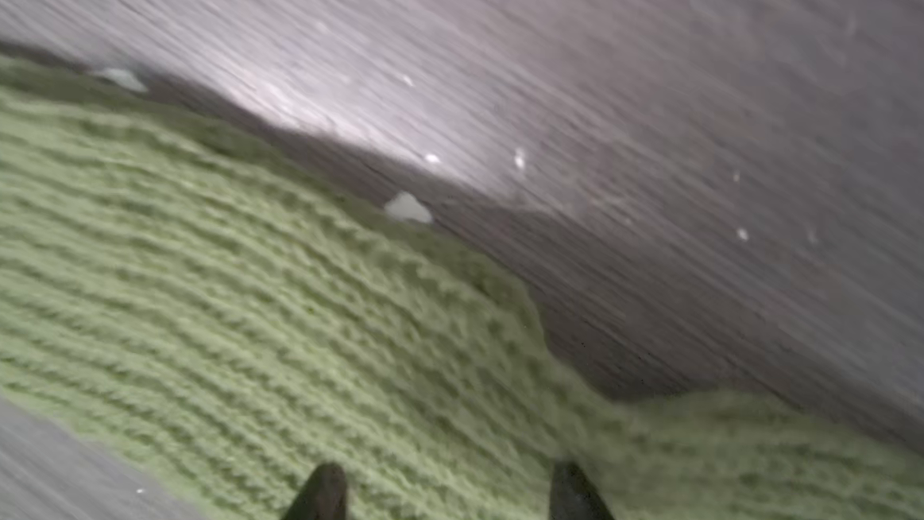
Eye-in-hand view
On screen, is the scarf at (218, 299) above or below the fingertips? above
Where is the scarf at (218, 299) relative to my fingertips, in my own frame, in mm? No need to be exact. 58 mm left; 11 mm up; 35 mm forward
